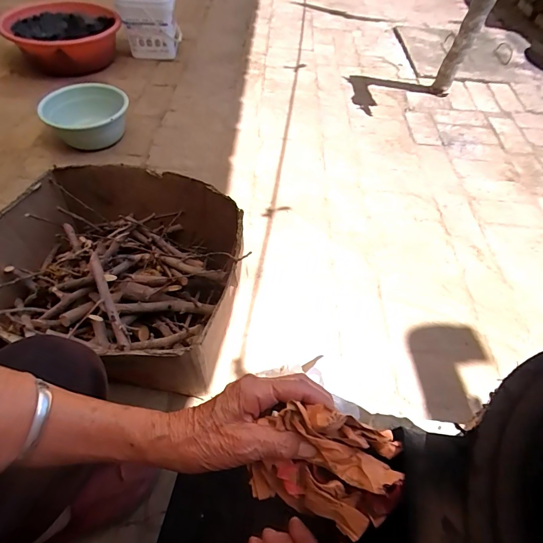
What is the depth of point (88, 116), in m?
1.143
